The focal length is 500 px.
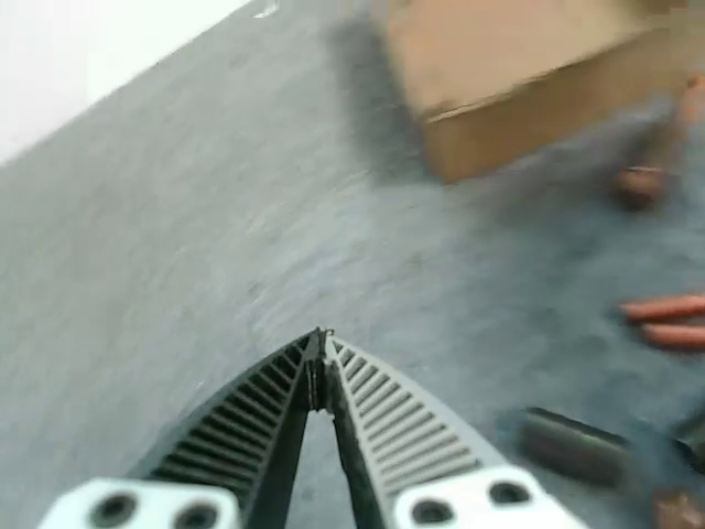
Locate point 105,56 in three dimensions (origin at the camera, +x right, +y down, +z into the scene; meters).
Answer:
(-0.203, -0.171, 0.410)

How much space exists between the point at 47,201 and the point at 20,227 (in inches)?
1.12

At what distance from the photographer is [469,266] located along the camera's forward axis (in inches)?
9.17

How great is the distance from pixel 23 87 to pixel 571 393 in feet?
1.48

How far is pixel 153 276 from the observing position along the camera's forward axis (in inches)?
11.99

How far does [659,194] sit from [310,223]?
169 millimetres

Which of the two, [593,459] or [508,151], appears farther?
[508,151]

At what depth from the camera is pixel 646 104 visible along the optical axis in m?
0.24

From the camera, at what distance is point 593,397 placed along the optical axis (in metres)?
0.19

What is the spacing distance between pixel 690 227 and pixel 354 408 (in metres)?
0.18

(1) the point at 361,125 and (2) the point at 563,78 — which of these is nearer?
(2) the point at 563,78

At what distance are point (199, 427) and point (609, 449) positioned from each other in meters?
0.14

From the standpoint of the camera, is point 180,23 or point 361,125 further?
point 180,23

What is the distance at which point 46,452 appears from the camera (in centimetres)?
27.1

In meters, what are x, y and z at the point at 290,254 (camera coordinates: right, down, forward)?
(-0.035, -0.006, 0.275)

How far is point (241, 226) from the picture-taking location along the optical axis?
0.30 metres

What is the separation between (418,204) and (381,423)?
17.9 cm

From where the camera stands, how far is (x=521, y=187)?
24.3 cm

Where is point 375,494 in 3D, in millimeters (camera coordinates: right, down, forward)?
(4, 36, 79)

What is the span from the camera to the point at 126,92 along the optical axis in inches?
16.52

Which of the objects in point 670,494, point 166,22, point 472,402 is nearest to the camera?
point 670,494

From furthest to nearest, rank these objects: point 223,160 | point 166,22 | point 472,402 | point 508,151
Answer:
point 166,22 → point 223,160 → point 508,151 → point 472,402

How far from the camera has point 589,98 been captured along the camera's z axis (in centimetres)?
22.5
